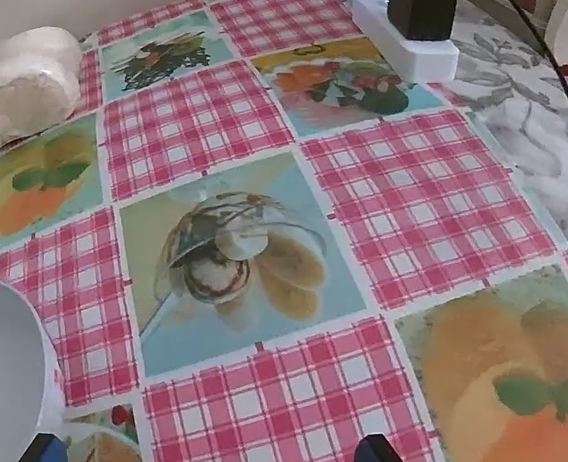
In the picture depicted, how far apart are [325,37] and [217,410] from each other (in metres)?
0.314

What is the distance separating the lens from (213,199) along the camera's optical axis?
0.813ft

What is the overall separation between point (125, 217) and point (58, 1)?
1.159 feet

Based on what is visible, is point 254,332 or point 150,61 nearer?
point 254,332

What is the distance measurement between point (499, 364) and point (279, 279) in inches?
4.61

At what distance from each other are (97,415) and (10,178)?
210 millimetres

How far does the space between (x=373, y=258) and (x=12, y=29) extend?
0.482 metres

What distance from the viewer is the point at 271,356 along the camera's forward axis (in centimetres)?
18.9

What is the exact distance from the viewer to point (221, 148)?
0.889 feet

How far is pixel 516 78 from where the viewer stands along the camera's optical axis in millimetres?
311

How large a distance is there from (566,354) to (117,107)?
0.344 m

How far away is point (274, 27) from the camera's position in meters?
0.367

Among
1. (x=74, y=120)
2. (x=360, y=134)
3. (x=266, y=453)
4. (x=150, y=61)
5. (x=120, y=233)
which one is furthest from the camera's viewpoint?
(x=150, y=61)

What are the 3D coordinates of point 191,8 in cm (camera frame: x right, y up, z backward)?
(-8.5, 24.3, -40.9)

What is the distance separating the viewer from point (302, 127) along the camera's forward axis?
0.277 metres

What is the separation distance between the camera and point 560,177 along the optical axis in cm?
24.5

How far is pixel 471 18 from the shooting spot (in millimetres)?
378

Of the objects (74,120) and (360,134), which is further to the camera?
(74,120)

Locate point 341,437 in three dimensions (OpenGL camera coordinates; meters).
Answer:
(0.027, -0.086, -0.166)

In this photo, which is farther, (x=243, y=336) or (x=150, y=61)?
(x=150, y=61)

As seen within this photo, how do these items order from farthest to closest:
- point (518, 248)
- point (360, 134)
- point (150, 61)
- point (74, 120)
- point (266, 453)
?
1. point (150, 61)
2. point (74, 120)
3. point (360, 134)
4. point (518, 248)
5. point (266, 453)

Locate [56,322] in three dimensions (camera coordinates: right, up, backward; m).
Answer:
(-0.125, -0.047, -0.208)

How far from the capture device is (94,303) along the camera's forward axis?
214mm
